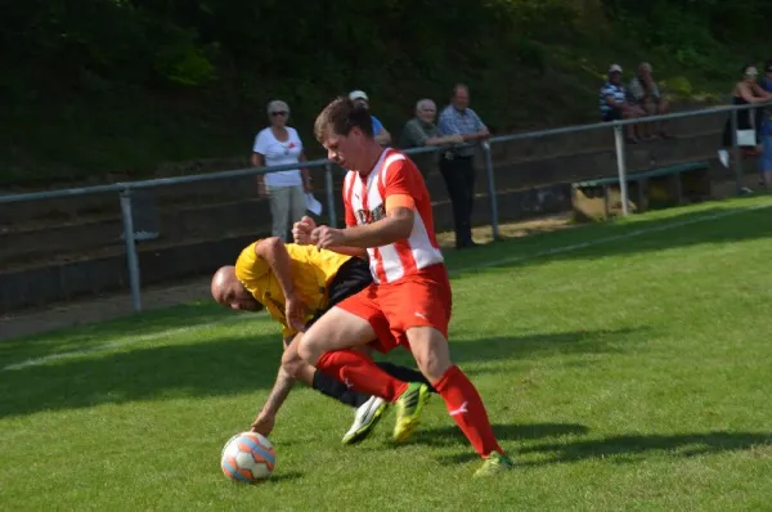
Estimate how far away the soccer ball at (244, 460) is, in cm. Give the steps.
Opposite edges: (220, 457), (276, 457)
Actual size: about 26.6 cm
Size in the image = 276 - 220 = 56 px
Focal length: about 1540 px
Depth = focal length * actual size / size in the image = 1540 * 26.6 / 56 = 731.5 cm
